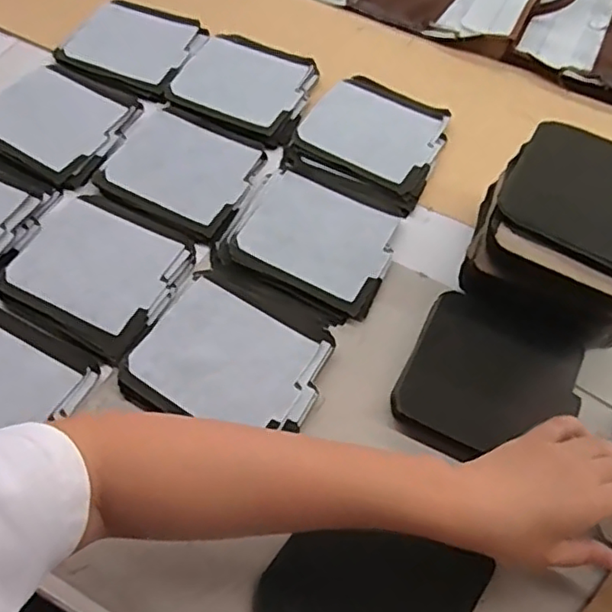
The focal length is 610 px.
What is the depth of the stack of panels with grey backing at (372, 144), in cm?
64.8
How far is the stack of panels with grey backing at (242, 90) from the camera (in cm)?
68.0
